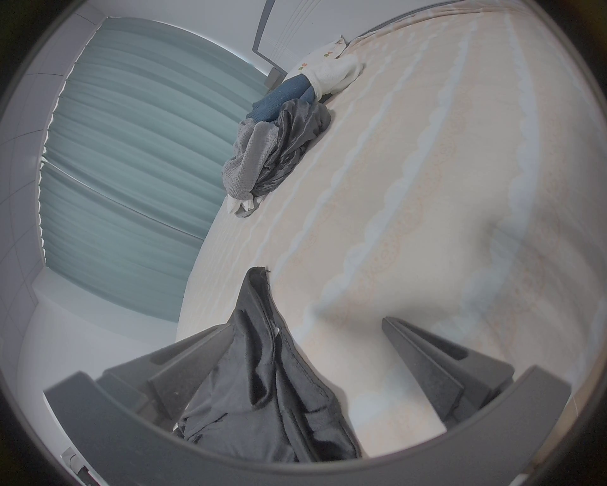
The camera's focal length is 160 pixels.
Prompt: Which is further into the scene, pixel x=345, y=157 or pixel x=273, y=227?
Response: Pixel x=273, y=227.

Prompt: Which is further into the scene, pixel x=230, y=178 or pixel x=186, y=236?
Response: Pixel x=186, y=236.

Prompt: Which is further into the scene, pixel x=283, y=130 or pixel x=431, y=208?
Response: Pixel x=283, y=130.

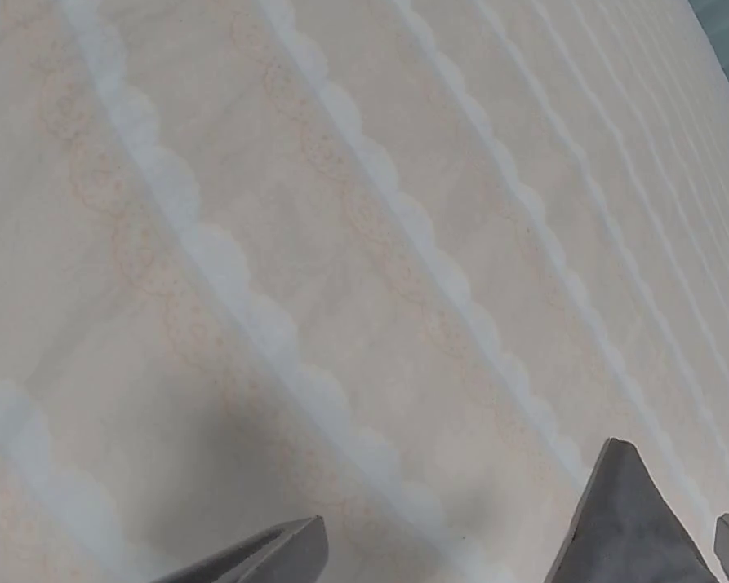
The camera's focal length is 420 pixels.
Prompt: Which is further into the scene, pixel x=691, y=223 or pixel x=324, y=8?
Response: Pixel x=691, y=223.

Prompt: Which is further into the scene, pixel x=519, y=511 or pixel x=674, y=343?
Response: Pixel x=674, y=343.

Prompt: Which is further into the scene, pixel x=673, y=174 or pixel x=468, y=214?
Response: Pixel x=673, y=174.

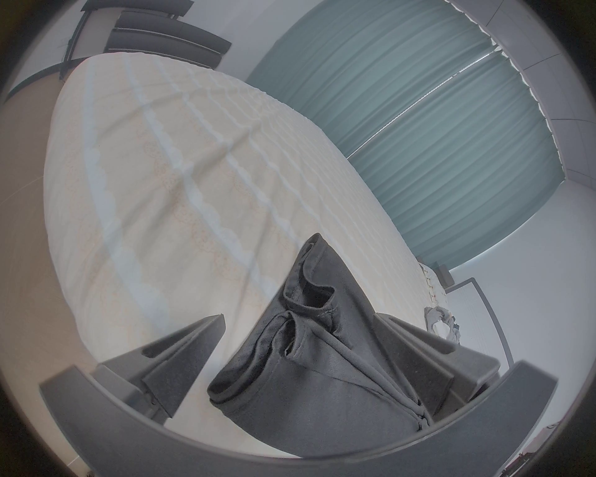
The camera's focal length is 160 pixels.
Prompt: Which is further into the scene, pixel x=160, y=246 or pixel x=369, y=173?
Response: Pixel x=369, y=173.

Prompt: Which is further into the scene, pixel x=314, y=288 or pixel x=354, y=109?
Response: Pixel x=354, y=109.

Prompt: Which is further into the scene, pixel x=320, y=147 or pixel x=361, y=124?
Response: Pixel x=361, y=124.

